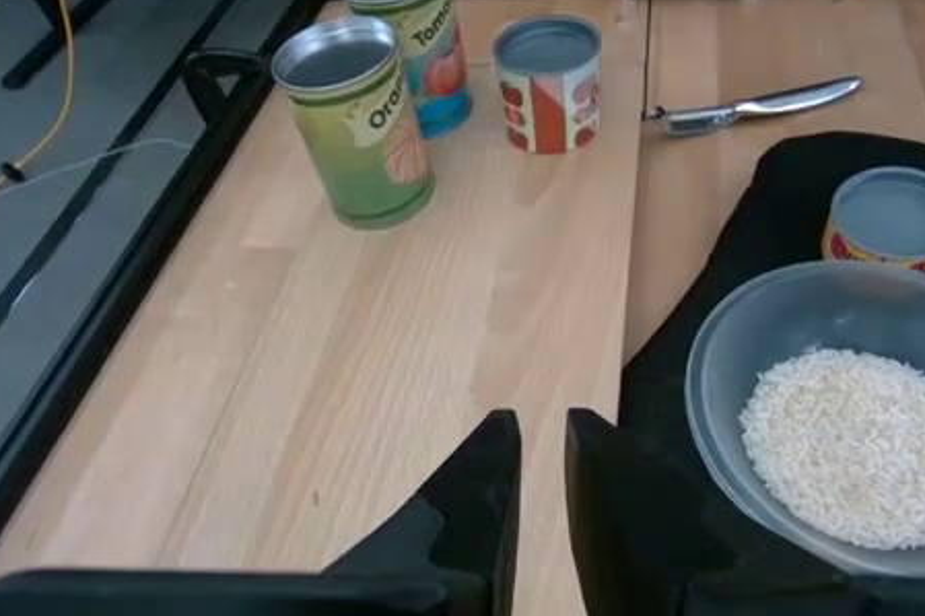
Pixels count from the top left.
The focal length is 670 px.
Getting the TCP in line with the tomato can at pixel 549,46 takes 3 cm to the right and 7 cm up.
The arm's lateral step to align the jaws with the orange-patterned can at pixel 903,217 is 21 cm to the right.
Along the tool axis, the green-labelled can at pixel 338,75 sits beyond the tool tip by 29 cm.
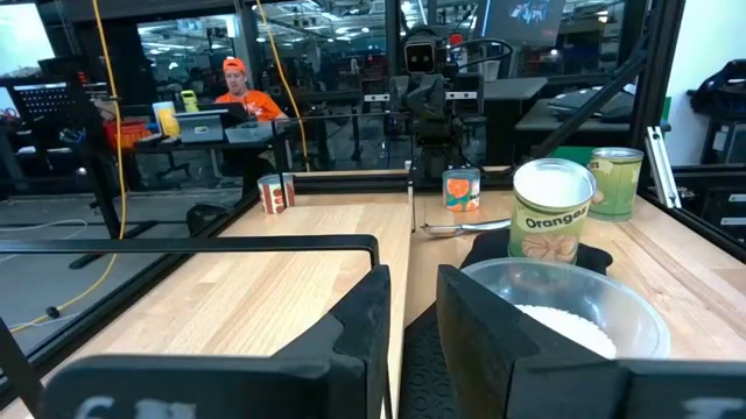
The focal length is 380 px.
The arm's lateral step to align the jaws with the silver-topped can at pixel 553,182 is 15 cm to the right.
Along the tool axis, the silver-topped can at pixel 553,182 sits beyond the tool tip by 23 cm.
